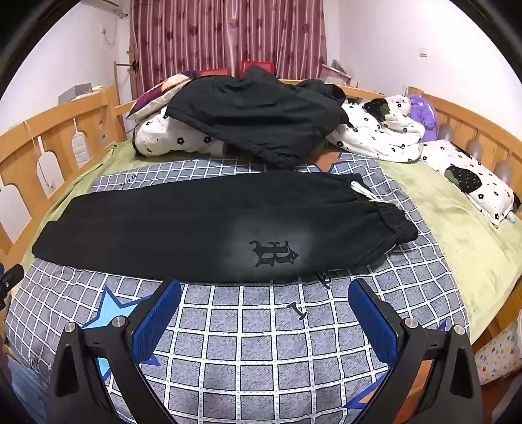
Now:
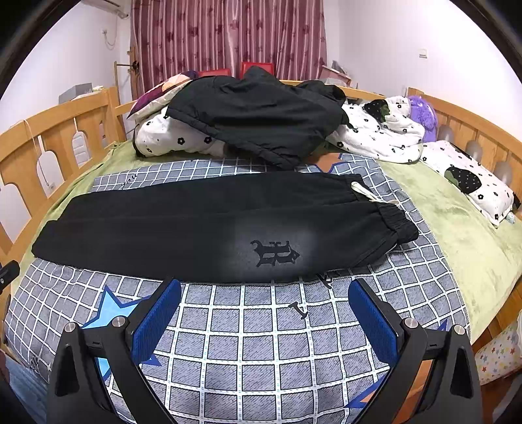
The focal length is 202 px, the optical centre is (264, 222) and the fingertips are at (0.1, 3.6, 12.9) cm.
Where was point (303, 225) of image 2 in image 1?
[302, 225]
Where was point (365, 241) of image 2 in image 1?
[364, 241]
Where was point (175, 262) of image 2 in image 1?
[174, 262]
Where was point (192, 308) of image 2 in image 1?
[191, 308]
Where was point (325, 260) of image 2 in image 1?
[324, 260]
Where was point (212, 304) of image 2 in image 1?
[211, 304]
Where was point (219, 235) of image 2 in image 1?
[218, 235]
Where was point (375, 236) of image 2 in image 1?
[374, 236]
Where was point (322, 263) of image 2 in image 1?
[321, 263]
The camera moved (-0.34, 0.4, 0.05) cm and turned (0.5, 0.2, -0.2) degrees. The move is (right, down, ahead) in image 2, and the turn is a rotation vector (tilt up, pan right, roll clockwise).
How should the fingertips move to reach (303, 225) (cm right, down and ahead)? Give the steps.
In image 1: (302, 225)
Lens distortion: small
Corrected for the turn = (302, 225) rotated by (-0.5, -0.2, 0.2) degrees = (301, 227)
Parallax in x = 301 - 303 = -2 px, too small to triangulate
Estimated depth: about 34.4 cm
Right of the camera: about 6.8 cm
Down from the camera: about 0.6 cm
Offset = (right, down, depth) - fingertips = (6.8, 0.6, 34.4) - (0.1, 3.6, 12.9) = (6.7, -3.0, 21.5) cm
Would the fingertips close on that exact spot? no
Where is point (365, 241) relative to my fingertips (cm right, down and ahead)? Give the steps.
In image 1: (364, 241)
Lens distortion: small
Corrected for the turn = (364, 241) rotated by (-0.5, -0.2, 0.2) degrees = (363, 243)
Parallax in x = 363 - 365 = -2 px, too small to triangulate
Estimated depth: about 30.1 cm
Right of the camera: about 16.5 cm
Down from the camera: about 3.2 cm
Offset = (right, down, depth) - fingertips = (16.5, 3.2, 30.1) - (0.1, 3.6, 12.9) = (16.4, -0.4, 17.2) cm
Would the fingertips close on that exact spot? no
